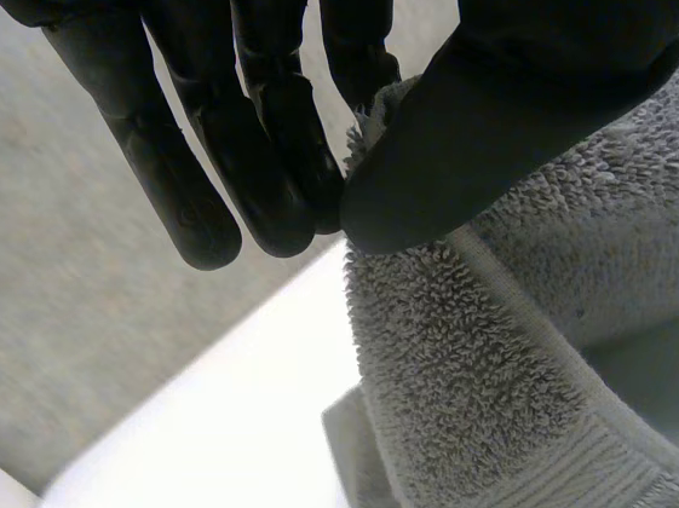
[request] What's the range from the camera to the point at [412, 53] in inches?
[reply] 33.5 inches, roughly.
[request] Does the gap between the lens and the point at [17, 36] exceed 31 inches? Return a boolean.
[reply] False
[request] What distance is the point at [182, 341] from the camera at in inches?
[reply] Approximately 29.4 inches.
